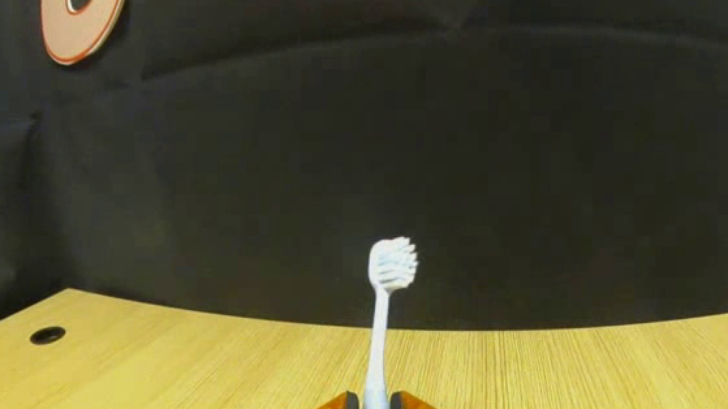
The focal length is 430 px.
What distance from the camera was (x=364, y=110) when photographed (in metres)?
0.321

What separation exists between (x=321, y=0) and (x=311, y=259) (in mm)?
263

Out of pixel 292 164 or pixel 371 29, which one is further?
pixel 292 164

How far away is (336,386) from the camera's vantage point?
0.311 metres

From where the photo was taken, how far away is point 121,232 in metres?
0.467

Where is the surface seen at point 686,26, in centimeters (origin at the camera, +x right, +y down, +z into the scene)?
(24.0, -15.4, 21.1)

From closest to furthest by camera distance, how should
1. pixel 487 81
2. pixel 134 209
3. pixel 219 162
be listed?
pixel 487 81 < pixel 219 162 < pixel 134 209

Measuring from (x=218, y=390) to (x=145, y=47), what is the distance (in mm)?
382

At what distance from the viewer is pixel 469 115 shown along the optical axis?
29.8 centimetres

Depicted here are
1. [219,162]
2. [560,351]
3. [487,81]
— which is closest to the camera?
[487,81]

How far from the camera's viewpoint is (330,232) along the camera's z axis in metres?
0.375

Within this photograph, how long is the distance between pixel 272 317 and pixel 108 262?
0.874 ft

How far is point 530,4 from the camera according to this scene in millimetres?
250

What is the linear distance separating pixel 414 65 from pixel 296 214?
182 millimetres

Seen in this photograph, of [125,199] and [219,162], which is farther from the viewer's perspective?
[125,199]

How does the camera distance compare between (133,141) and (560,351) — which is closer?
(560,351)

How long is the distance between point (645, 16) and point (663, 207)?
0.172 m

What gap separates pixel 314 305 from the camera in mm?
414

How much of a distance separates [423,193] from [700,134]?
23.9 centimetres

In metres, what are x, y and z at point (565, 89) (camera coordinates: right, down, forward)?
(0.147, -0.096, 0.268)

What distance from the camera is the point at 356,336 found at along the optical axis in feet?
1.291

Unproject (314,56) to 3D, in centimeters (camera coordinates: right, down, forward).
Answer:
(-4.0, -13.5, 31.5)

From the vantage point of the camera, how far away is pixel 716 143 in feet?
0.780
